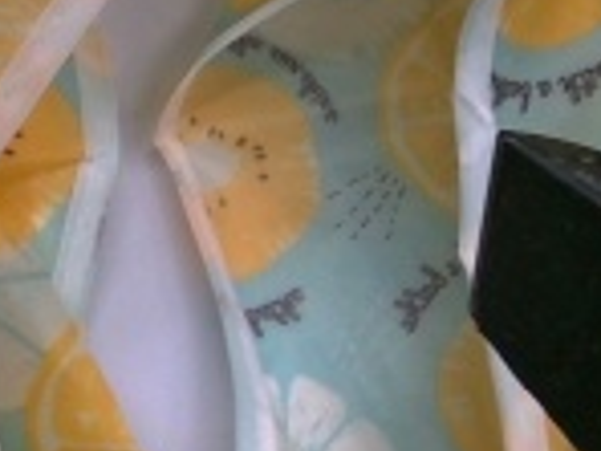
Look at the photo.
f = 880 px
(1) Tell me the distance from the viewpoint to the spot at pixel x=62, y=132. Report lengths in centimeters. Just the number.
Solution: 16.2
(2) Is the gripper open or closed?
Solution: Can't tell from this view
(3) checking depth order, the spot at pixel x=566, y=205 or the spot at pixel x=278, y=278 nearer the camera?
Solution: spot at pixel x=566, y=205
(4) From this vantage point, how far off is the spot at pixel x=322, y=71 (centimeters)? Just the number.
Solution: 19.9
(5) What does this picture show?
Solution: It is a blurry close-up of thin printed material with fruit slices and dark lettering, edged with pale strips, with a dark angular shape at one side.
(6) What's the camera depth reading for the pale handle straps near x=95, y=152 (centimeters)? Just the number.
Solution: 16.6
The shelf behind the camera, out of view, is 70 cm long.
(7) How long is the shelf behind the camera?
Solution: 70 cm
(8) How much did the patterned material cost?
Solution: The photo doesn't show its price, so I can't tell.
